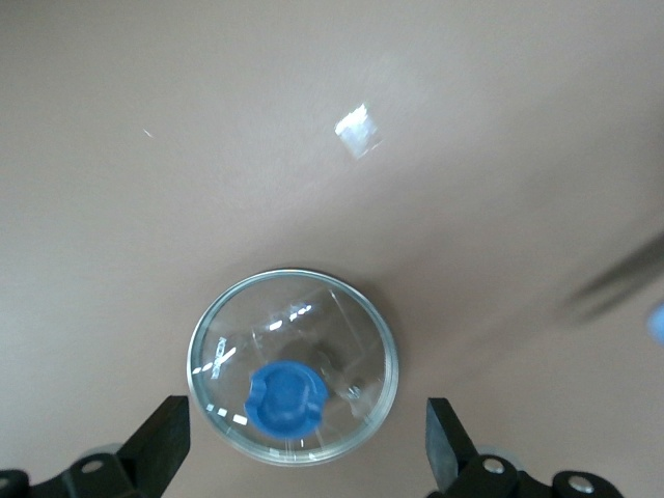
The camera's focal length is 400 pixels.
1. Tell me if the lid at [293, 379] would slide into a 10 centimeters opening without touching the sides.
No.
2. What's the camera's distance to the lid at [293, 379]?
27.5 centimeters.
